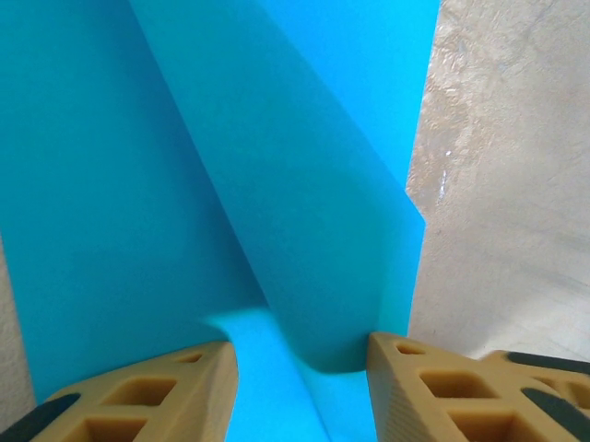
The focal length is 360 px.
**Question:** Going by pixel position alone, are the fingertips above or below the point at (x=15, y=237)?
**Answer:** In the picture, the fingertips are below the point at (x=15, y=237).

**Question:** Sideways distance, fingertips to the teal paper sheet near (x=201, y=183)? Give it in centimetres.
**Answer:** About 1.9 cm left.

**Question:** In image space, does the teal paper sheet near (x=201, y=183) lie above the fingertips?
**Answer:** Yes.

